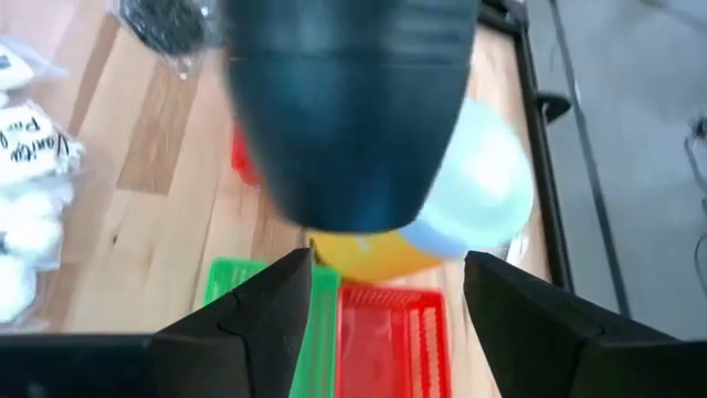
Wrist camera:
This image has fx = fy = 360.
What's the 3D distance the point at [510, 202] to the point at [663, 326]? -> 236.6 cm
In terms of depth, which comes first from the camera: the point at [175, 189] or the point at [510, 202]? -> the point at [510, 202]
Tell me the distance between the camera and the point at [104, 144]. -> 34.6 cm
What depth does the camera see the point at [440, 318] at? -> 35.6 cm
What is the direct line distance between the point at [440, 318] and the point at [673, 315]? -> 236.1 cm
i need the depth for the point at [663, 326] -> 188.3 cm
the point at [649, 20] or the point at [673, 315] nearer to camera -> the point at [673, 315]
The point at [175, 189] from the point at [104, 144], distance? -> 7.9 cm
